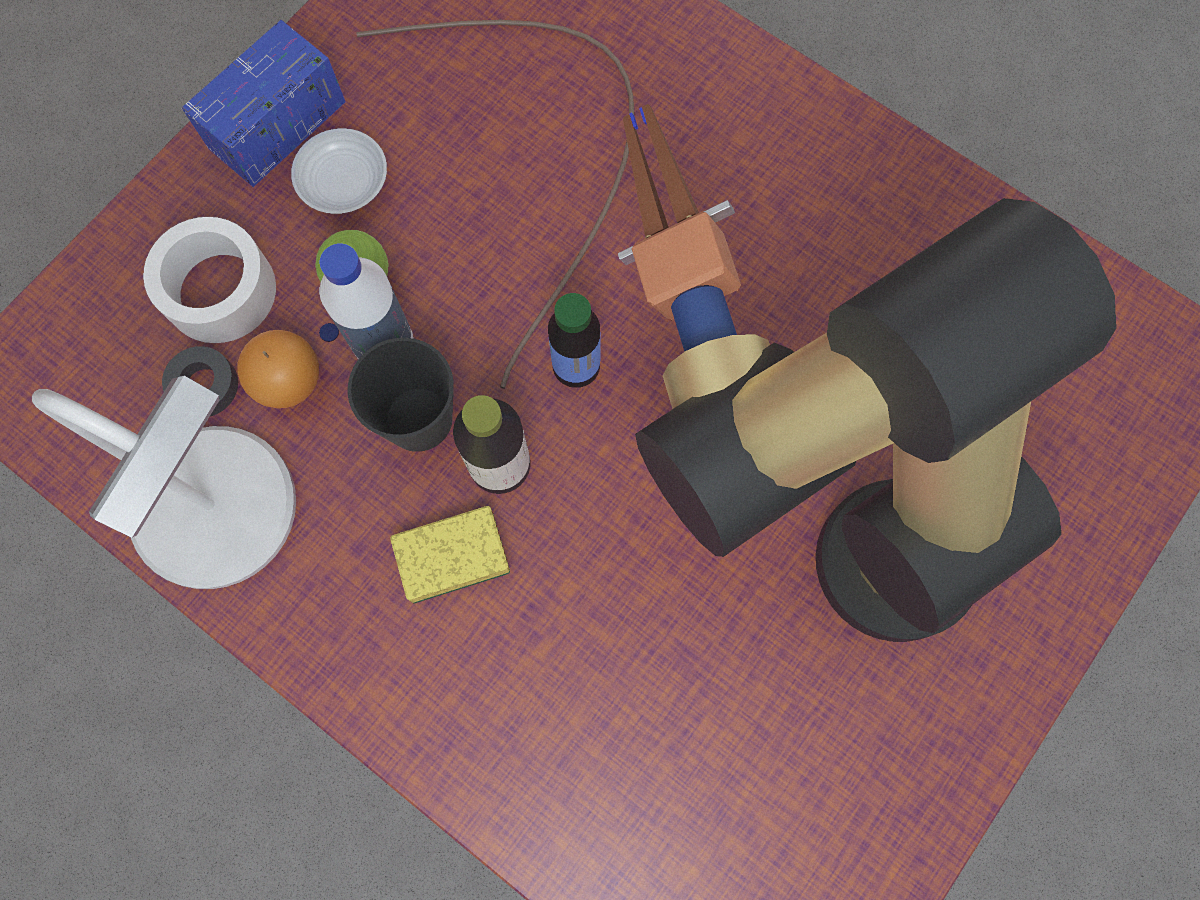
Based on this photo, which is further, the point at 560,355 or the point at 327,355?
the point at 327,355

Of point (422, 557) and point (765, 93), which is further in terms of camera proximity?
point (765, 93)

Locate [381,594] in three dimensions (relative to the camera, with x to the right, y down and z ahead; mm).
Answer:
(-192, 127, 921)

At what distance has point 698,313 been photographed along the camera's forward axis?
0.754 metres

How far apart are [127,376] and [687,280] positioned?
55.0cm

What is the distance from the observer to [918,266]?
572 mm

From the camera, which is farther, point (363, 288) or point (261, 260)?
point (261, 260)

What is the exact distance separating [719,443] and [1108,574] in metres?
0.458

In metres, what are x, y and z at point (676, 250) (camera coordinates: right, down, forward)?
(0.056, -0.147, 0.772)

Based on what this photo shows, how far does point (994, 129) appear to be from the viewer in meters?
1.785

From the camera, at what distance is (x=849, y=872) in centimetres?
86.0

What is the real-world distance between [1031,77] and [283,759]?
165.5 cm

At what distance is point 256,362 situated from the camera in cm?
91.1

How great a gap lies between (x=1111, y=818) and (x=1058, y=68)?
4.049 ft

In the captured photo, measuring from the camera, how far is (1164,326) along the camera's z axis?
3.240 ft

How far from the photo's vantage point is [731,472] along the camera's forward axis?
2.232ft

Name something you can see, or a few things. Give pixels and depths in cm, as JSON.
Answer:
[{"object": "bottle", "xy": [574, 341], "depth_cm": 87.2}, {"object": "bowl", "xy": [339, 171], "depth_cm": 102.7}]

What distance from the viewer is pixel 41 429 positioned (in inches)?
37.83
